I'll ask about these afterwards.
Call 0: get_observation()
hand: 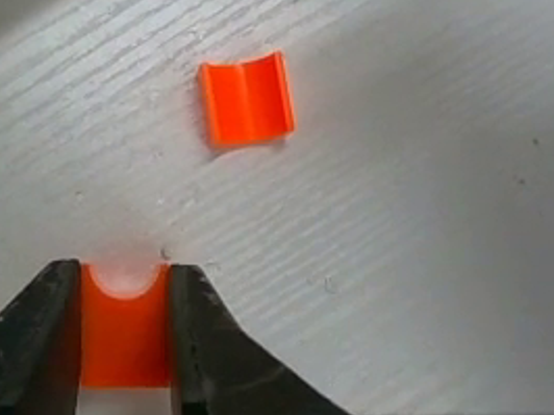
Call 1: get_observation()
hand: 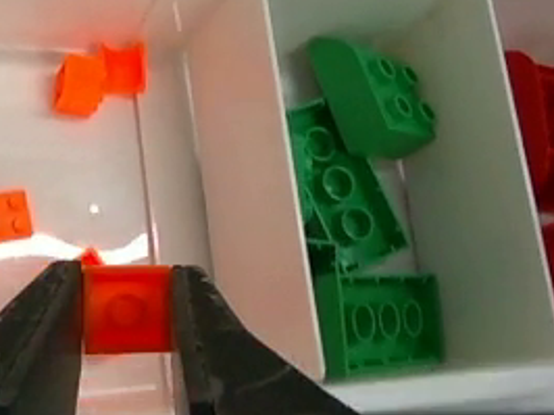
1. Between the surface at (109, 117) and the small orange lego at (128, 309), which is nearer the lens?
The small orange lego at (128, 309)
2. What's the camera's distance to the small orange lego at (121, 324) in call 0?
Approx. 15.4 centimetres
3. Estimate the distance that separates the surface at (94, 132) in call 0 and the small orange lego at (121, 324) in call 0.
Approx. 3.8 centimetres
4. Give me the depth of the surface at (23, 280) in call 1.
Approx. 25.8 centimetres
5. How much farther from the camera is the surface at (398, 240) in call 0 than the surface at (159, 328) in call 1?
2.9 centimetres
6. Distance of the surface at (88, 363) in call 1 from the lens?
Approx. 26.1 centimetres
